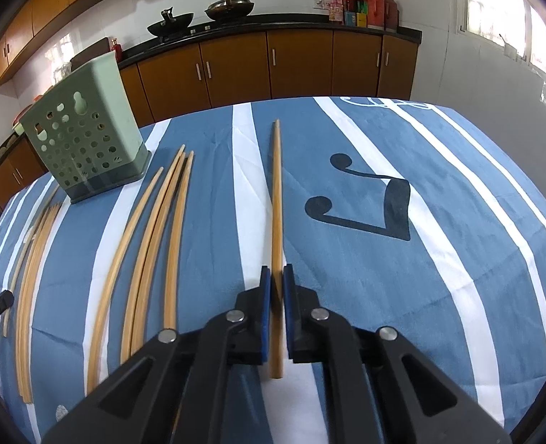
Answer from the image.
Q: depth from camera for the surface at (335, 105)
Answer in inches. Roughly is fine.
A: 12 inches.
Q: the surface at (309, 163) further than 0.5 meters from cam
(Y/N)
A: N.
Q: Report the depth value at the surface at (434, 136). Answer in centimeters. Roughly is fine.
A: 24 centimeters.
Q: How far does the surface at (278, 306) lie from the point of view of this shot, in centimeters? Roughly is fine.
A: 12 centimeters.
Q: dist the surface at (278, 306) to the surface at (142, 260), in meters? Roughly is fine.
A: 0.10 meters.
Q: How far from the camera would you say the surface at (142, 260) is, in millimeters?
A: 137 millimeters.
